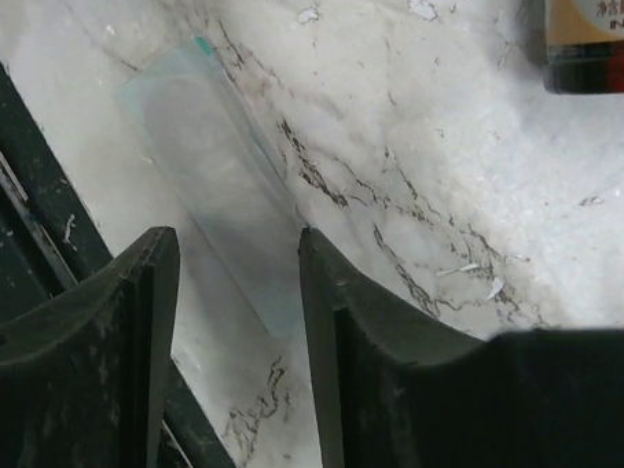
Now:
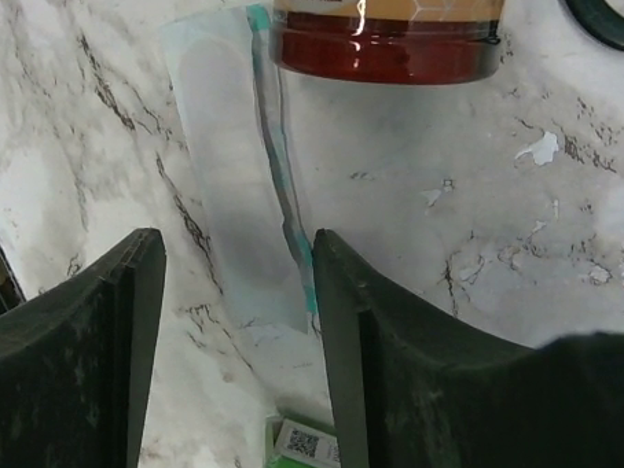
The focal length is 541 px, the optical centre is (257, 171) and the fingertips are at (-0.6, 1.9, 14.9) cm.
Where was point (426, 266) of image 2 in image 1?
out of view
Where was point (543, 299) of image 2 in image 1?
out of view
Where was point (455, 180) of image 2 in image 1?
out of view
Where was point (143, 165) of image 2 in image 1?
[359, 240]
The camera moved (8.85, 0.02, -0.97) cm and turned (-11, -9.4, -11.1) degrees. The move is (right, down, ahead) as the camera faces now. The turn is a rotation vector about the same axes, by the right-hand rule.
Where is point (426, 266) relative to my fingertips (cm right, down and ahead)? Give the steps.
In image 1: out of view, so can't triangulate
Depth ≈ 14.5 cm
Right of the camera = (x - centre x) · depth / focal length = (426 - 257) · 14.5 / 541 = 4.5 cm
Down from the camera = (y - centre y) · depth / focal length = (266 - 171) · 14.5 / 541 = 2.5 cm
Offset = (right, down, depth) - fingertips = (4.5, 2.5, 14.5) - (-0.6, 1.9, 14.9) = (5.1, 0.6, -0.4) cm
Between the fingers? no
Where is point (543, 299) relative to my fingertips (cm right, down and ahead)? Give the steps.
In image 1: out of view, so can't triangulate
Depth ≈ 13.8 cm
Right of the camera = (x - centre x) · depth / focal length = (543 - 257) · 13.8 / 541 = 7.3 cm
Down from the camera = (y - centre y) · depth / focal length = (299 - 171) · 13.8 / 541 = 3.3 cm
Offset = (right, down, depth) - fingertips = (7.3, 3.3, 13.8) - (-0.6, 1.9, 14.9) = (7.9, 1.4, -1.1) cm
Between the fingers? no
